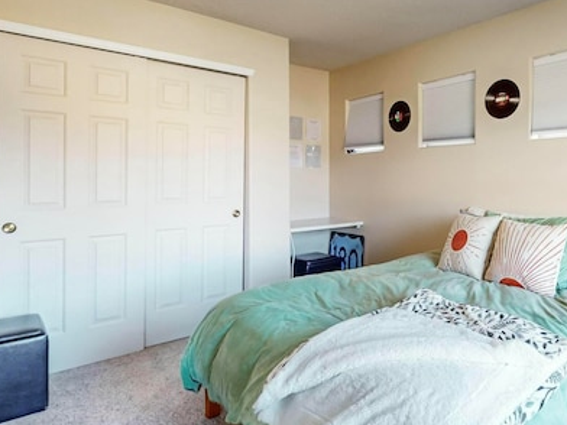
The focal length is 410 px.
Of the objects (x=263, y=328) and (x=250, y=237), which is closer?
(x=263, y=328)

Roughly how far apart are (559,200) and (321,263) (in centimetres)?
205

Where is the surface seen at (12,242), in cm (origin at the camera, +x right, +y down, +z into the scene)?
(-153, 15, 272)

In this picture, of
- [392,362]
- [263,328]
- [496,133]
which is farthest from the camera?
[496,133]

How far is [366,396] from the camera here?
1.15 m

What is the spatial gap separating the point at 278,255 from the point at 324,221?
0.75m

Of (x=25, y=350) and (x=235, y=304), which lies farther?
(x=25, y=350)

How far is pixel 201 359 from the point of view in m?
1.91

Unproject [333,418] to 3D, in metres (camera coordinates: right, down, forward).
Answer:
(0.15, 0.57, 1.19)

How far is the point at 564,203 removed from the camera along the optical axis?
96.3 inches

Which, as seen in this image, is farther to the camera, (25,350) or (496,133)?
(496,133)

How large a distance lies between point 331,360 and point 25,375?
1.82 metres

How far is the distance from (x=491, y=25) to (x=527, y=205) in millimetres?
1382

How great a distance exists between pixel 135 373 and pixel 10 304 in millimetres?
808

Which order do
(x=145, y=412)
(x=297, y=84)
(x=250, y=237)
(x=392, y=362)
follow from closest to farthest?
(x=392, y=362) < (x=145, y=412) < (x=250, y=237) < (x=297, y=84)

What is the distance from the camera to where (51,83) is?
2.73 meters

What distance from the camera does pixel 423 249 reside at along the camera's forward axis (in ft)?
11.5

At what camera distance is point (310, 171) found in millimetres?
4482

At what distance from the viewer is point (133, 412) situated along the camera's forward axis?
2.36m

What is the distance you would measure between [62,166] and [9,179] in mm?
266

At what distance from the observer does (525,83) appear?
8.54ft

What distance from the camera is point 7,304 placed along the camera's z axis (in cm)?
273

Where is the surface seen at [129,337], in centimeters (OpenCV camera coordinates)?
(-101, 83, 310)
